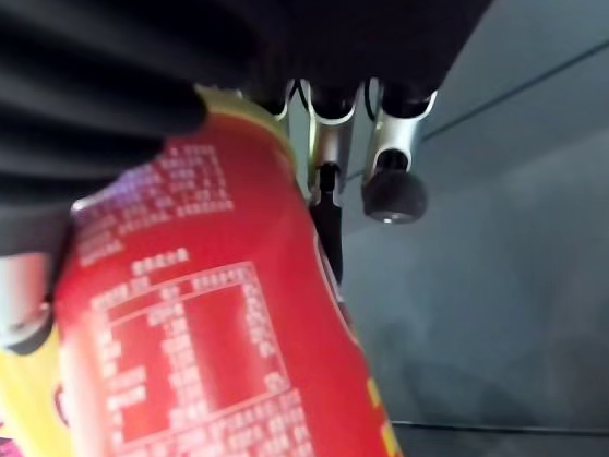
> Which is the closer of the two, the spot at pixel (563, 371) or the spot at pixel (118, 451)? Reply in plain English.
The spot at pixel (118, 451) is closer to the camera.
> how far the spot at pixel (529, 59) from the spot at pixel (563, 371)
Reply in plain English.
Straight line: 19.3 cm.
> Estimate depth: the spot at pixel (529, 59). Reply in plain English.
Its depth is about 22.8 cm.
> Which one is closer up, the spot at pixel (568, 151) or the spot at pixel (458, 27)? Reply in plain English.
The spot at pixel (458, 27) is closer.
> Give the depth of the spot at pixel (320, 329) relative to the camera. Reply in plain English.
Roughly 7.3 cm.
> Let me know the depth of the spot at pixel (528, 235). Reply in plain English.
It's roughly 22.2 cm from the lens.
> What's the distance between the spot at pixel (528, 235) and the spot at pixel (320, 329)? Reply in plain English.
That's roughly 20.4 cm.
